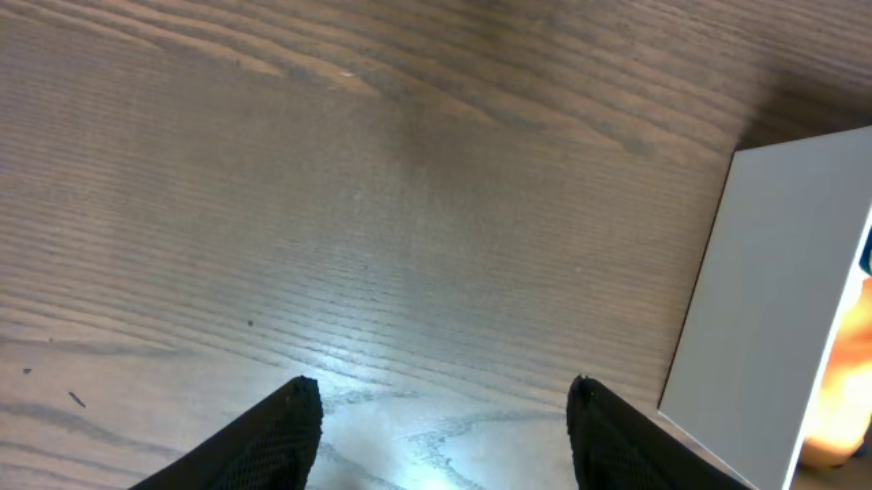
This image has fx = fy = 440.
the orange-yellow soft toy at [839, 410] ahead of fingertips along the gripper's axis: 13.5cm
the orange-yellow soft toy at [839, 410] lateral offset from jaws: 25.6cm to the right
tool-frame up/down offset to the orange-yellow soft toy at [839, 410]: 14.5cm down
